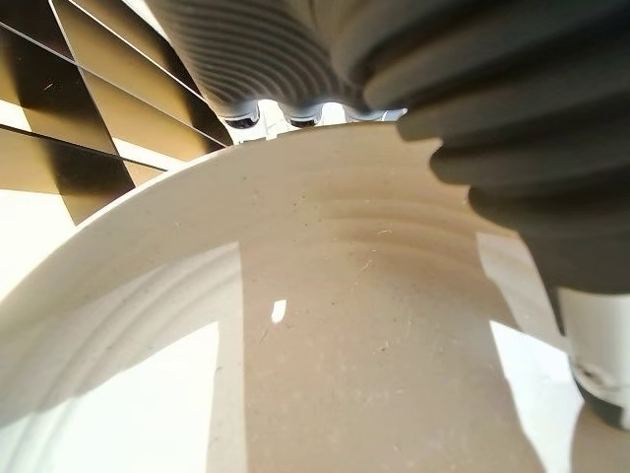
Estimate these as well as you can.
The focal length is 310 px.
> Let me check the distance from pixel (490, 407) to pixel (438, 280). Answer in cm. Just the number.
4.3
> Need to know if pixel (302, 443) is further from the camera than pixel (327, 310).
no
> Which one's nearer, pixel (582, 421) or pixel (234, 284)?
pixel (582, 421)
> What's the camera's distance to pixel (490, 407)? Answer in cm. Just the number.
9.3
> Depth to pixel (613, 455), please. Answer in cm. Just the number.
7.4
> depth from camera for pixel (438, 280)
Answer in cm. Just the number.
11.4
> Checking: how far is pixel (234, 284) from pixel (302, 443)? Answer in cm. Just the number.
5.8
> Based on this photo, what's the distance between pixel (613, 455) and pixel (582, 421)? Answer in cm. Just the number.
0.9
